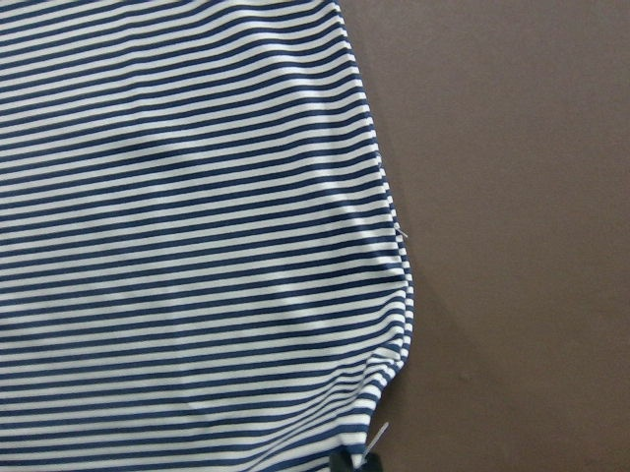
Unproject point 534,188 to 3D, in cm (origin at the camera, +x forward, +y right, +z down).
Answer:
(20.4, 9.8, -2.1)

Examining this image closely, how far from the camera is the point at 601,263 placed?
0.651ft

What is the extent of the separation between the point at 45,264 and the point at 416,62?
207 mm

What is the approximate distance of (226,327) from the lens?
0.215m

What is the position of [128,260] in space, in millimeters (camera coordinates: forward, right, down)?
(223, -92, 13)

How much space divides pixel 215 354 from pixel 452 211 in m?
0.129

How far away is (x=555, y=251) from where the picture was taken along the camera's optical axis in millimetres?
201

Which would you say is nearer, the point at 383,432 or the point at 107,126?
the point at 383,432

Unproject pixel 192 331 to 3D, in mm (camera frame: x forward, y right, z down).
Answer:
(216, -59, 46)

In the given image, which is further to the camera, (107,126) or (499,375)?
(107,126)

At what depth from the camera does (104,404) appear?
219 mm

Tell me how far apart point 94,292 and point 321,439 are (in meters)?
0.130

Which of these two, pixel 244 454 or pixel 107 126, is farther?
pixel 107 126

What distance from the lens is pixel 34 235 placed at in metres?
0.230

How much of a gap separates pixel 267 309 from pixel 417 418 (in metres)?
0.084

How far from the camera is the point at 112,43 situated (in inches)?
9.18

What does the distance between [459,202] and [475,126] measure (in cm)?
3.6

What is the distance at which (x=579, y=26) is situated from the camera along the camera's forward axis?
0.676 feet

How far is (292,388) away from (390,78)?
15.1 centimetres

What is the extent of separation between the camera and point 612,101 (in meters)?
0.202

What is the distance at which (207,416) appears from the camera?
211 millimetres
